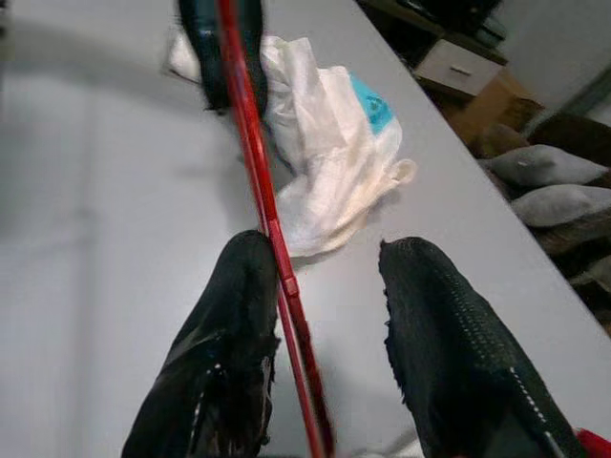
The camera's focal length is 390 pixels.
nearer the camera? the surface at [376, 222] or the surface at [151, 176]
the surface at [151, 176]

camera to the crumpled white cloth @ [325, 154] distance pls
0.352 metres

Estimate depth: the surface at [214, 280].
0.077 metres

Need the camera-distance difference: the surface at [534, 245] minus the surface at [209, 325].
0.519 metres

The surface at [8, 87] and the surface at [397, 357]: which is further from the camera?
the surface at [8, 87]

what is distance between the crumpled white cloth @ [325, 154] and the surface at [534, 245]
0.416 metres

I want to know how far the surface at [151, 176] is from the surface at [209, 325].
0.302 metres

